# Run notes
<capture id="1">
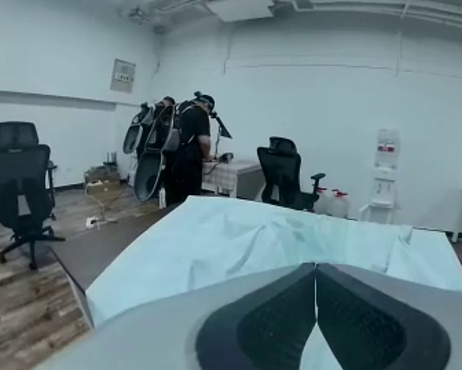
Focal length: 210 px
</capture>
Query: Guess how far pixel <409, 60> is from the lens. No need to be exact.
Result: 1.6m
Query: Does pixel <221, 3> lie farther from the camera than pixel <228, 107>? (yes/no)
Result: no
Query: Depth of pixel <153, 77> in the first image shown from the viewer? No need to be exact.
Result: 4.1m
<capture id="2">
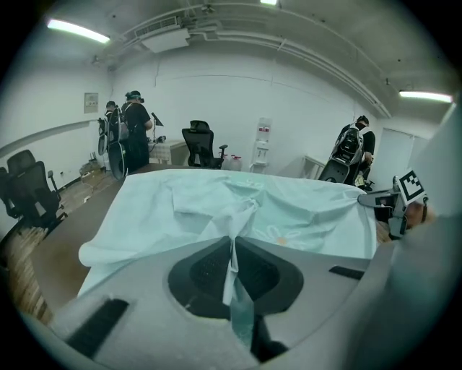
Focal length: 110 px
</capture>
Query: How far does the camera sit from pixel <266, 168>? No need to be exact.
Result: 2.4m
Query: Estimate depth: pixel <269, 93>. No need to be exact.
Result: 1.8m
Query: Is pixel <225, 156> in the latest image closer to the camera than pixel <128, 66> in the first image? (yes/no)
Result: yes
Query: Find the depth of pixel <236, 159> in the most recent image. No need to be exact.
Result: 2.1m
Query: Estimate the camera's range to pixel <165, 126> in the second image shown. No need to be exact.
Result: 2.1m
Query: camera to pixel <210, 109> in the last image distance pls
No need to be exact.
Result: 2.0m
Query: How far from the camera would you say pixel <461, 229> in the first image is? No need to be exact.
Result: 1.5m
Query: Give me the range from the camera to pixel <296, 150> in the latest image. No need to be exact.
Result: 2.2m
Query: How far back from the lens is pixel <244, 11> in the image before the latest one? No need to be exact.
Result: 2.4m
